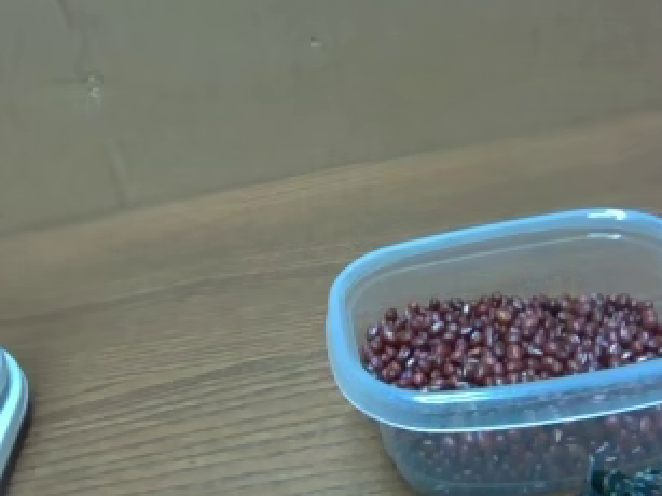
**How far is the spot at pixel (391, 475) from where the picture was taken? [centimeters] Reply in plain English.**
The spot at pixel (391, 475) is at a depth of 32.2 centimeters.

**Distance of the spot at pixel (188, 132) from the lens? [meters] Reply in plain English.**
Looking through the camera, the spot at pixel (188, 132) is about 0.603 meters away.

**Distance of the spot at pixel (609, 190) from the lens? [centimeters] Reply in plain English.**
The spot at pixel (609, 190) has a depth from the camera of 51.6 centimeters.

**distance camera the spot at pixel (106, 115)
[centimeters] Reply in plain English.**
From the viewpoint of this photo, the spot at pixel (106, 115) is 58.9 centimeters away.

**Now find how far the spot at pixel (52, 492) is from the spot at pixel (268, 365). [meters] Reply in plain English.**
The estimated distance from the spot at pixel (52, 492) to the spot at pixel (268, 365) is 0.134 meters.

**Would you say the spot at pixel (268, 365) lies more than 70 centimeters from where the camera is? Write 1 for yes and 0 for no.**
0

